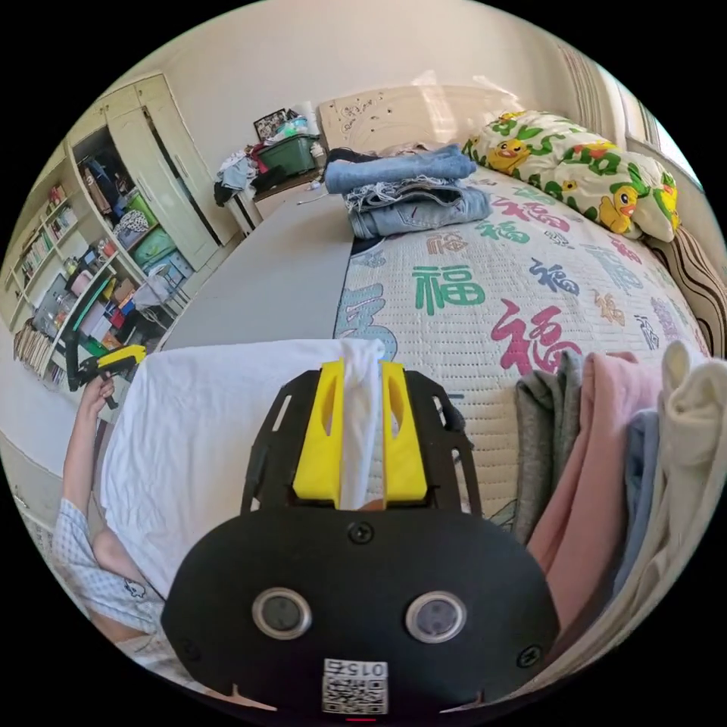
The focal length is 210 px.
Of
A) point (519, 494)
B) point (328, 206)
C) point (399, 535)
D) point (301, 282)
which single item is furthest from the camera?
point (328, 206)

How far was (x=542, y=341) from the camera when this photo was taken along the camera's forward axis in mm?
200

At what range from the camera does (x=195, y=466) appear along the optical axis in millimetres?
215

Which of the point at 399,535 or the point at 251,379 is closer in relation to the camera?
the point at 399,535

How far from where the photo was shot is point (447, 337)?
0.784ft

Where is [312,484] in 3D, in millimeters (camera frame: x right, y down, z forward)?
(-16, 36, 61)

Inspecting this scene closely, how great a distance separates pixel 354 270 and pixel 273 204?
165.8 cm

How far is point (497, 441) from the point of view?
17.0cm

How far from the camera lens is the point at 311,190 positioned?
0.908 meters

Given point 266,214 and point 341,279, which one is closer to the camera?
point 341,279

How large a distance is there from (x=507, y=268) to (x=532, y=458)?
27.9 centimetres

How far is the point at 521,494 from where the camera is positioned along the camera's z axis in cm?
13.7

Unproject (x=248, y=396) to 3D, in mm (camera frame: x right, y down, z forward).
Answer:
(-152, 36, 257)

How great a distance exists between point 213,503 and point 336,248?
488 millimetres

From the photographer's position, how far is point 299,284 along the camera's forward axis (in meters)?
0.367

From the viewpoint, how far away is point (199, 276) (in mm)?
1814

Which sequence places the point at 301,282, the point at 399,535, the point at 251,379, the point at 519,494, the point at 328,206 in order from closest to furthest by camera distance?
the point at 399,535 < the point at 519,494 < the point at 251,379 < the point at 301,282 < the point at 328,206

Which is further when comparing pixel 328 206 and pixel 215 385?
pixel 328 206

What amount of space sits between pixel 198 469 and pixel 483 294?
450mm

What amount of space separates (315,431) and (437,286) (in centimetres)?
28.2

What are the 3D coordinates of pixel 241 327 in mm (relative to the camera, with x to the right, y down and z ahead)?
(-214, -73, 336)

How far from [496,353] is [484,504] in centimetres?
15.7

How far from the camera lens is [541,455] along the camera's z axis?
0.145m
